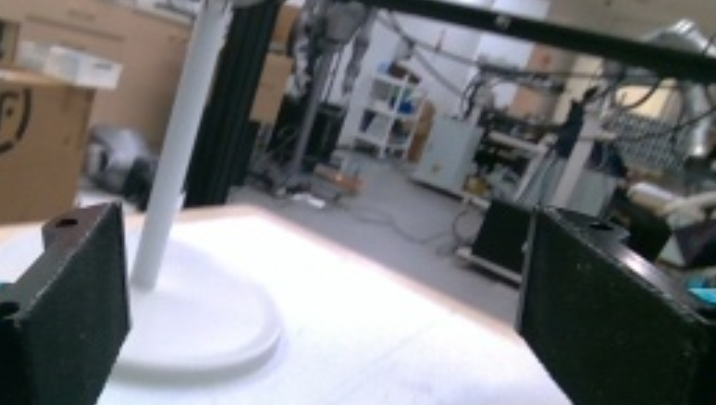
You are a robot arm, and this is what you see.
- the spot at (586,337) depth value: 0.09 m.
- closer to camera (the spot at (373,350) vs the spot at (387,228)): The spot at (373,350).
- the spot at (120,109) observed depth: 3.00 m.
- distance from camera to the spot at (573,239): 0.10 m.
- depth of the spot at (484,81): 4.70 m.
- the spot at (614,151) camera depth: 3.39 m.
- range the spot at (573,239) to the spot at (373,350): 0.39 m.
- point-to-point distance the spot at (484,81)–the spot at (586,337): 4.78 m.
